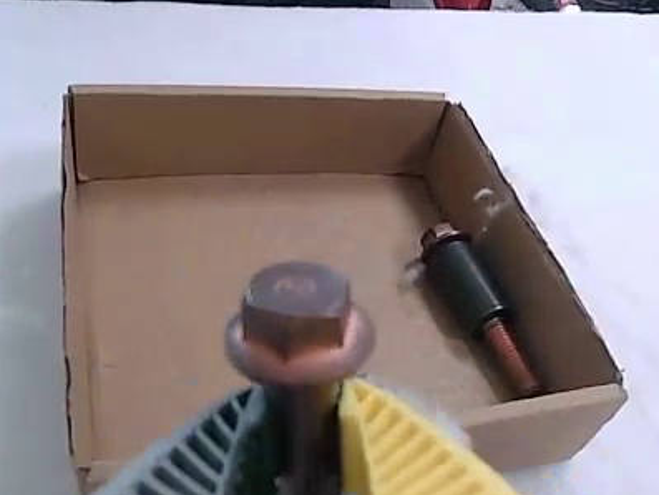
Query: What's the distance from my viewpoint to the spot at pixel (656, 416) in metres?
Result: 0.262
Query: How far does the camera sit from the spot at pixel (92, 95) in metres?
Result: 0.276
Query: For this image, determine the depth of the box located at (256, 113). I need it in metres.
Result: 0.300
Query: What is the distance between the camera and the spot at pixel (216, 128) in metres?
Result: 0.300
Query: Pick the nearer of the spot at pixel (40, 65) and the spot at pixel (513, 269).
Result: spot at pixel (513, 269)
